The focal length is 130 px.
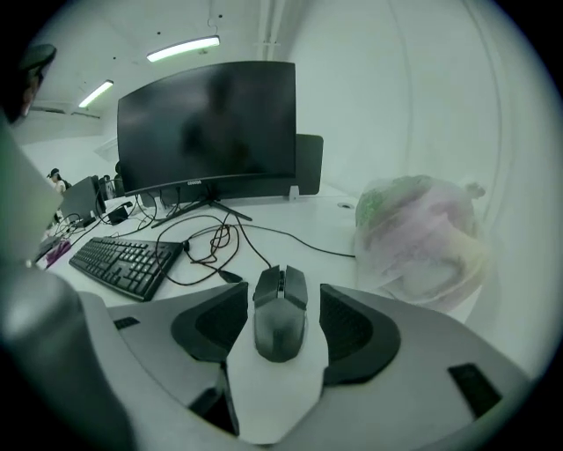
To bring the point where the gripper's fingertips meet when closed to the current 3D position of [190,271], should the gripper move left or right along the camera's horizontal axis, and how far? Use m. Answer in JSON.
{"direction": "left", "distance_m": 0.152}

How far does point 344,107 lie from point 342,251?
2.781ft

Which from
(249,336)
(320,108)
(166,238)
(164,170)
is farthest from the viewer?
(320,108)

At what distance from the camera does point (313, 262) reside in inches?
9.24

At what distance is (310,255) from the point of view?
0.252 metres

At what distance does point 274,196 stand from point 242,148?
0.902 feet

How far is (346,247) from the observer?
27.1cm

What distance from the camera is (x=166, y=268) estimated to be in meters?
0.187

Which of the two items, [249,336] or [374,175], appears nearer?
[249,336]

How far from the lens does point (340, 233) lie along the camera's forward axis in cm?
32.2

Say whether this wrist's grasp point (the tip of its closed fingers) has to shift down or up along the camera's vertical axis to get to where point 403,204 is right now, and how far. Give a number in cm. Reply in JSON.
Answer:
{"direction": "up", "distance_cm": 8.0}

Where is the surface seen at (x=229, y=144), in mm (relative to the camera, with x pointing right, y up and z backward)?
(-147, 222, -333)

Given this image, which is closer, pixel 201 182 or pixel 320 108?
pixel 201 182

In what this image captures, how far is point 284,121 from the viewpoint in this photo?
1.074 feet

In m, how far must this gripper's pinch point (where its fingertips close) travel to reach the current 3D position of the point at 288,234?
0.213

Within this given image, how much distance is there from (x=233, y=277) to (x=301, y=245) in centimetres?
15.2

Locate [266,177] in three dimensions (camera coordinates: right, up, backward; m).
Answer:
(-0.042, 0.138, -0.391)

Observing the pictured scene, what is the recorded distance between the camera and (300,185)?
0.537 m

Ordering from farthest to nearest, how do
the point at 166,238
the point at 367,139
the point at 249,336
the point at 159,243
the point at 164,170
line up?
the point at 367,139, the point at 164,170, the point at 166,238, the point at 159,243, the point at 249,336

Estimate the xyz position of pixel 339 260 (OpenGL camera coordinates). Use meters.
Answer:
(0.113, -0.072, -0.238)

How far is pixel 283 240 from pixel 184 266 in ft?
0.687

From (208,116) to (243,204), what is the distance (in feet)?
1.032

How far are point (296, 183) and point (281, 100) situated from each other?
0.303 m

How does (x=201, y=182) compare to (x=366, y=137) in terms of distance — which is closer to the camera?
(x=201, y=182)

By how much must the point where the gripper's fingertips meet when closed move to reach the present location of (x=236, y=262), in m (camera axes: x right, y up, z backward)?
(-0.074, -0.019, -0.122)

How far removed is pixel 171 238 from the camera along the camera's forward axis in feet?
0.946

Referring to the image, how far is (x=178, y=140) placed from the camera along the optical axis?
0.971ft
